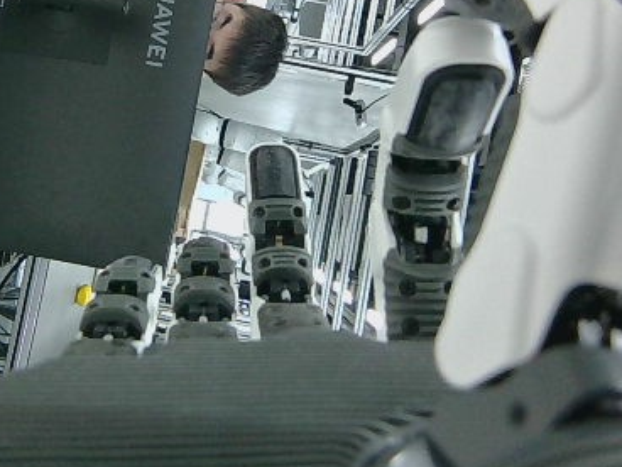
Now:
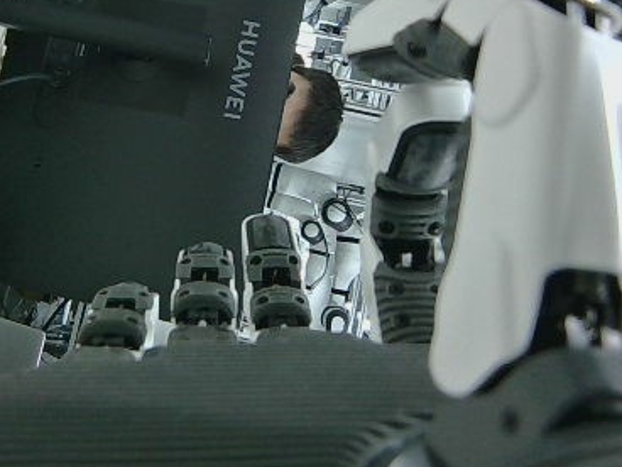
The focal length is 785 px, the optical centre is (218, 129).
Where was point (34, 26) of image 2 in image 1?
out of view
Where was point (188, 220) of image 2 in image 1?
[113, 168]
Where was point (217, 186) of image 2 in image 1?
[141, 134]
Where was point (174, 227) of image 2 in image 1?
[100, 175]
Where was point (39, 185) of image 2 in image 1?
out of view
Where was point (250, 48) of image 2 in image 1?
out of view
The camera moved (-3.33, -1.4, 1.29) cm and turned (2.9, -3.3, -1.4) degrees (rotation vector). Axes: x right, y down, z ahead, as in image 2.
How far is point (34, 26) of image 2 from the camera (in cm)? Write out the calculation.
Match in image 1: out of view, so can't triangulate
Depth ≈ 77.3 cm
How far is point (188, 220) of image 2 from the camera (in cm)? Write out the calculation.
Match in image 1: (113, 168)
Lens distortion: small
Without the rotation = (113, 168) rotated by (-2.9, 3.3, 1.4) degrees = (157, 206)
Shift in x = 157 − 188 = -31 px
Pixels from centre = 157 − 218 = -61 px
Depth = (focal length × move right − pixels from centre × move ahead) ÷ shift = (785 × (-3.33) − (-61) × 1.29) ÷ (-31) = (-2614.05 − (-78.69)) ÷ (-31) = -2535.36 ÷ (-31) = 81.8 cm
